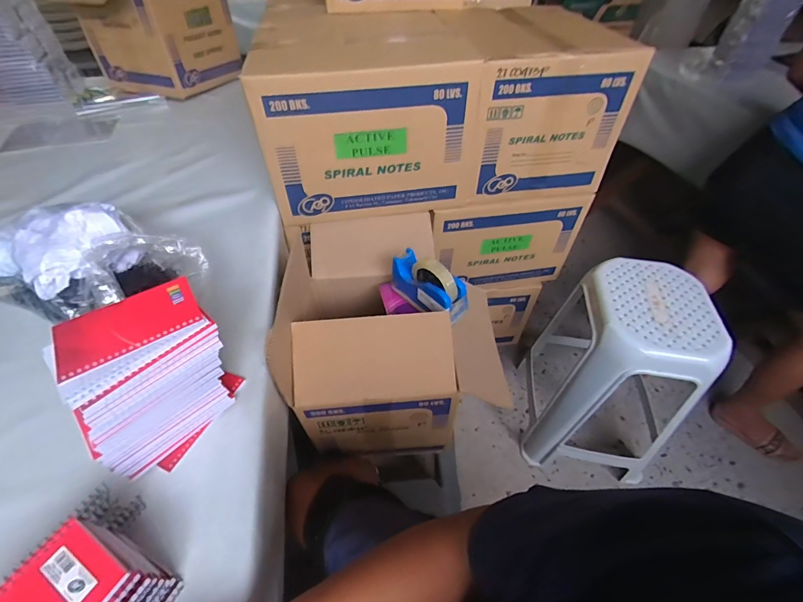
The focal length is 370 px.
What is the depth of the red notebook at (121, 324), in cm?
38.2
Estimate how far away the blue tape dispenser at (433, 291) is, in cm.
70.6
